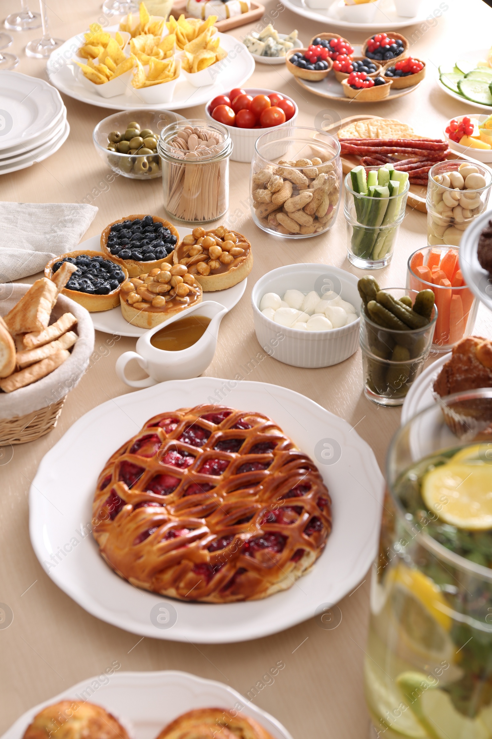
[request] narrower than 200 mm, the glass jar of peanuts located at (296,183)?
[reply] Yes
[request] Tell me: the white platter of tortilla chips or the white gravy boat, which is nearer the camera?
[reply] white gravy boat
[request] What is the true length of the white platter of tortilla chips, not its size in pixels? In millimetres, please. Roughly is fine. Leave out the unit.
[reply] 291
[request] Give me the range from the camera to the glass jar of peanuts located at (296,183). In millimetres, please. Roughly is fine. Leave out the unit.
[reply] 1126
